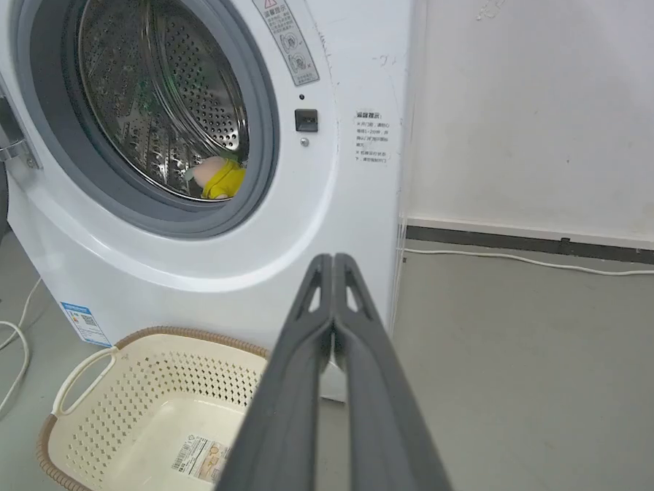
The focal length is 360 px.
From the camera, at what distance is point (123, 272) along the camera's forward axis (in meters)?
0.544

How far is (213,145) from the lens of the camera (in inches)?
30.62

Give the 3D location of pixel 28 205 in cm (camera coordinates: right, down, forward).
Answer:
(-44.6, -5.9, 51.8)

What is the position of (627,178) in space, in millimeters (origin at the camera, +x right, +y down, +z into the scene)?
(661, -147, 777)

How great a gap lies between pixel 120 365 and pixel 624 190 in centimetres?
106.6

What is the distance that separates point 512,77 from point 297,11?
0.617 meters

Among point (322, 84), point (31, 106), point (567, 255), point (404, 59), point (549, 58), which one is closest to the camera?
point (404, 59)

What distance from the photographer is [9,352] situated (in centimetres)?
73.7

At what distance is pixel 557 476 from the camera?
1.687 feet

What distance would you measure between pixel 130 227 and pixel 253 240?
7.83 inches

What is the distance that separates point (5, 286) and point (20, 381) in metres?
0.382

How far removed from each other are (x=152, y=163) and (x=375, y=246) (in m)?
0.425

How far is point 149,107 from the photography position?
0.642 m

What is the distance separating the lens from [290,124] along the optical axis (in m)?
0.362

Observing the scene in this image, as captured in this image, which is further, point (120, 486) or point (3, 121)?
point (120, 486)

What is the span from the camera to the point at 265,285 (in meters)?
0.472

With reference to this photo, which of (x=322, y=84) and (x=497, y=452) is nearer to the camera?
(x=322, y=84)

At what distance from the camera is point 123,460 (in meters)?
0.550

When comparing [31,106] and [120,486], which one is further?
[120,486]

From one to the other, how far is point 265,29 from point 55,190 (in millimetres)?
409

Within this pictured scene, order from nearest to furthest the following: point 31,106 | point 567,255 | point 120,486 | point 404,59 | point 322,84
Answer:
point 404,59 < point 322,84 < point 31,106 < point 120,486 < point 567,255

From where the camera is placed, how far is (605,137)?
2.447 feet

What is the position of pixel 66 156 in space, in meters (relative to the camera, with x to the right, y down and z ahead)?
(-0.349, -0.119, 0.467)
